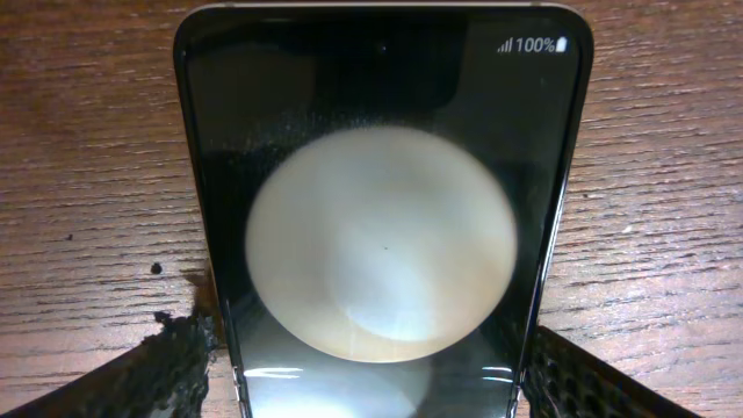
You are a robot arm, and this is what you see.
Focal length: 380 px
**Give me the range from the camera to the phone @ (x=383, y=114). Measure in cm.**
6.8 cm.

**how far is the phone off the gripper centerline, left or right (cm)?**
0.3 cm to the right.

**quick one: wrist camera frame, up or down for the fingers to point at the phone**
Up.

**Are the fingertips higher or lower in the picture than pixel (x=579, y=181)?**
Lower.

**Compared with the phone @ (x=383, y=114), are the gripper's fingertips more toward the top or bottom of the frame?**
Bottom.

